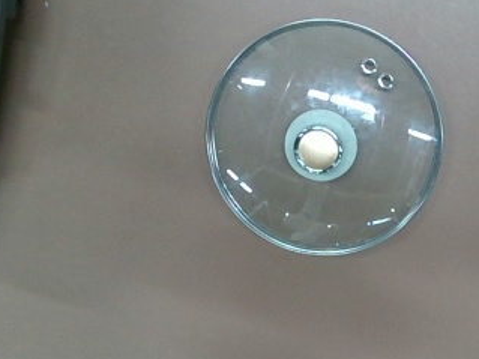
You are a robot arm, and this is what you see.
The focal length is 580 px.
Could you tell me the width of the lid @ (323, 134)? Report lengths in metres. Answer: 0.238 metres
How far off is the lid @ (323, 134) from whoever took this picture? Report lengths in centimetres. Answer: 54.3 centimetres
